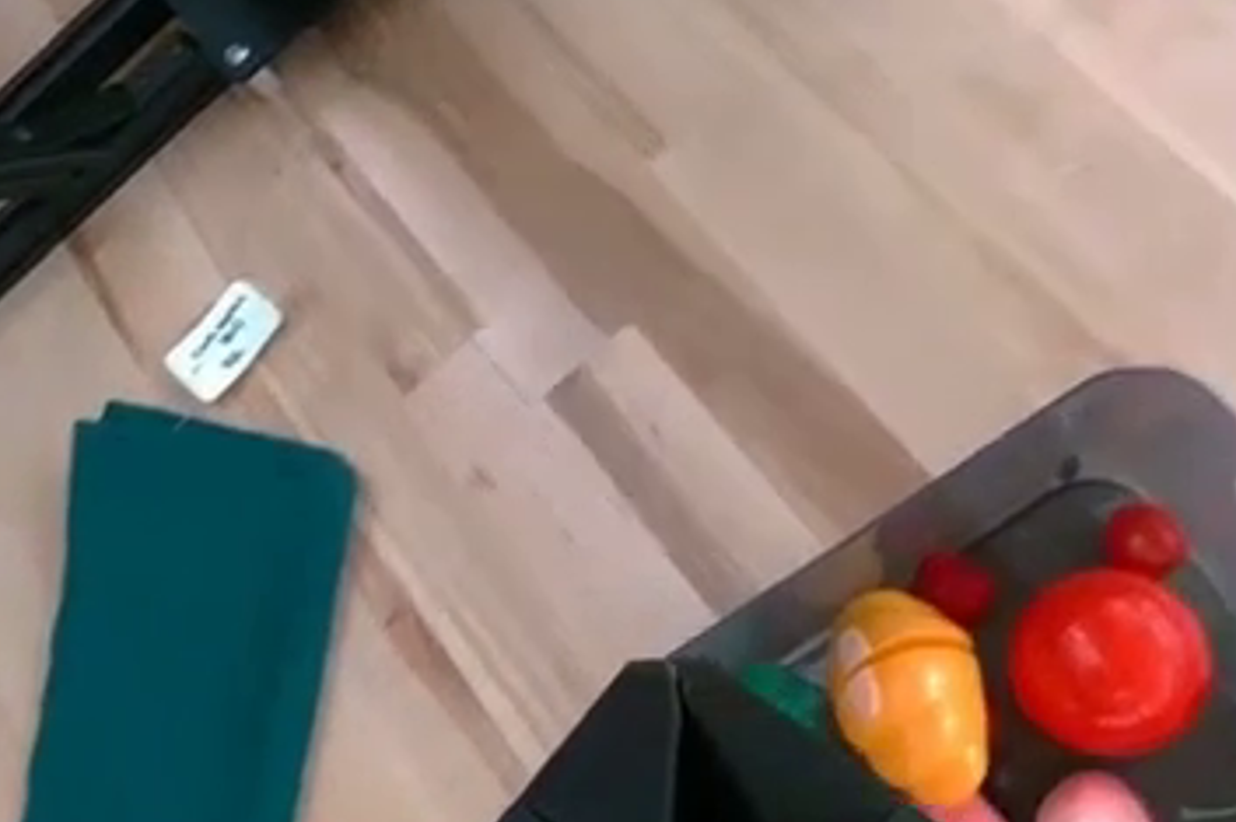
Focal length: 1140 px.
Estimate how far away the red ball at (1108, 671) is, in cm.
32.6
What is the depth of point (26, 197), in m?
0.496
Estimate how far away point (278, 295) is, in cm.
48.6
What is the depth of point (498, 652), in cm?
42.3
